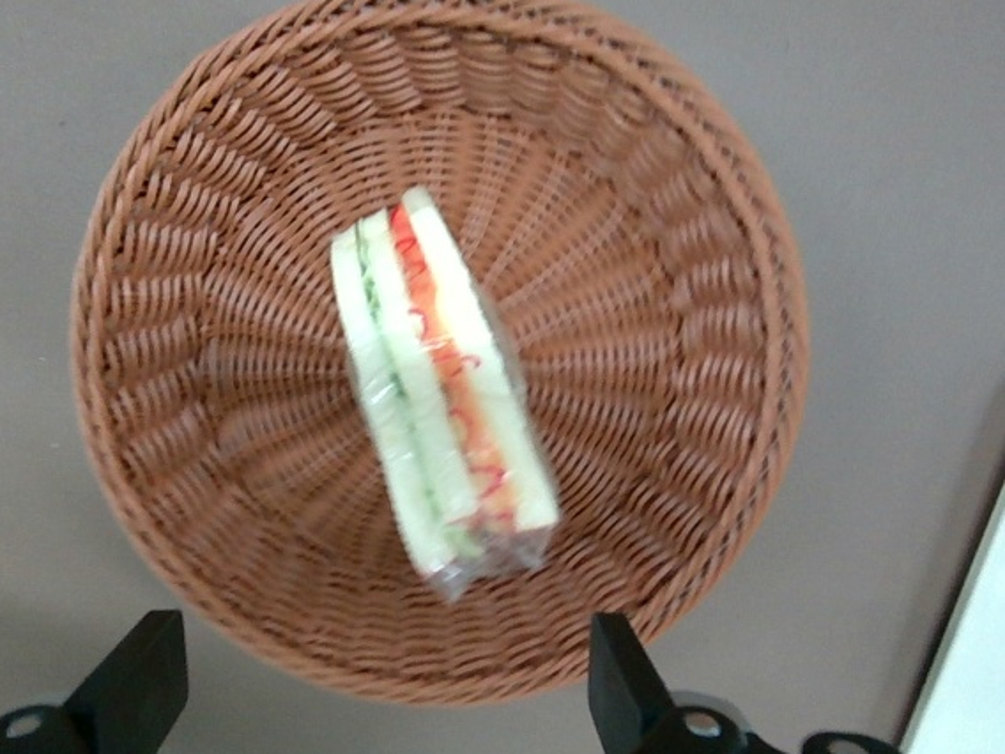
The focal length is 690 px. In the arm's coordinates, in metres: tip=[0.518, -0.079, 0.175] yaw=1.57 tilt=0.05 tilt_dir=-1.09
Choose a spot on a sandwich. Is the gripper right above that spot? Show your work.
Sandwich: pixel (439, 397)
Going straight down, the gripper lands at: (409, 545)
Gap right in the picture ~ 0.009 m
Gap up in the picture ~ 0.042 m
Picture right, in the arm's axes = (cos(yaw), sin(yaw)) = (cos(1.57), sin(1.57)) = (0.001, 1.000)
Picture up, in the arm's axes = (-sin(yaw), cos(yaw)) = (-1.000, 0.001)
Move = gap right * picture right + gap up * picture up = 0.009 * (0.001, 1.000) + 0.042 * (-1.000, 0.001) = (-0.042, 0.009) m
Target = tip + move = (0.518, -0.079) + (-0.042, 0.009) = (0.476, -0.070) m
Length of the move = sqrt((-0.042)**2 + 0.009**2) = 0.043 m
Lined up (within 0.02 m)? 0.043 >= 0.02, so no
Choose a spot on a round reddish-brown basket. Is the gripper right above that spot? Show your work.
Round reddish-brown basket: pixel (193, 202)
Going straight down, the gripper lands at: (409, 545)
Gap right in the picture ~ -0.094 m
Gap up in the picture ~ 0.112 m
Picture right, in the arm's axes = (cos(yaw), sin(yaw)) = (cos(1.57), sin(1.57)) = (0.001, 1.000)
Picture up, in the arm's axes = (-sin(yaw), cos(yaw)) = (-1.000, 0.001)
Move = gap right * picture right + gap up * picture up = -0.094 * (0.001, 1.000) + 0.112 * (-1.000, 0.001) = (-0.112, -0.094) m
Target = tip + move = (0.518, -0.079) + (-0.112, -0.094) = (0.406, -0.173) m
Length of the move = sqrt((-0.112)**2 + (-0.094)**2) = 0.146 m
Lined up (within 0.02 m)? 0.146 >= 0.02, so no
